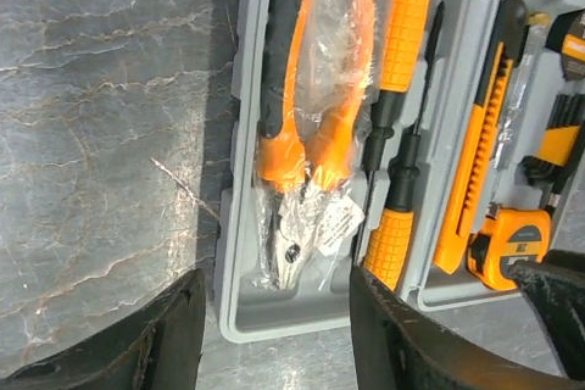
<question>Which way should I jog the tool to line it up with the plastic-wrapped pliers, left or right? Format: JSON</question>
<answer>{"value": "right"}</answer>
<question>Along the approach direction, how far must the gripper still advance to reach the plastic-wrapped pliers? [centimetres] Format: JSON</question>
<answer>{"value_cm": 7.9}</answer>
